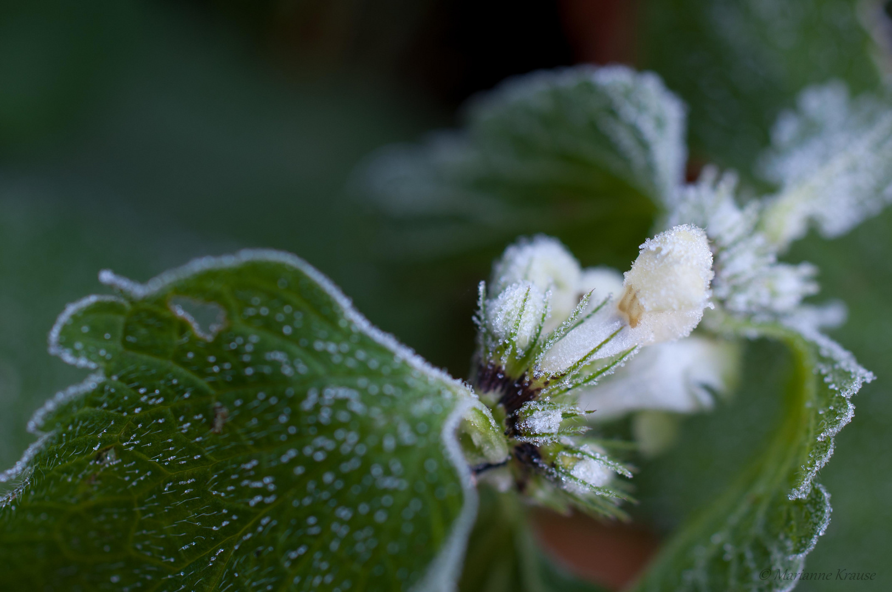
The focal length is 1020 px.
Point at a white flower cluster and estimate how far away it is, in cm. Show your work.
Position in the image: (592, 342)
Edges: (507, 420), (707, 240)
Size in pixels = sqrt((707 - 507)^2 + (420 - 240)^2) = 269 px
Physical size ≈ 2.1 cm
Distance = focal length * physical size / size in pixels = 1020 * 2.1 / 269 = 8.0 cm
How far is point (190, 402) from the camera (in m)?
0.076
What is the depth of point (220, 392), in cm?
7.6
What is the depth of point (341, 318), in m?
0.075
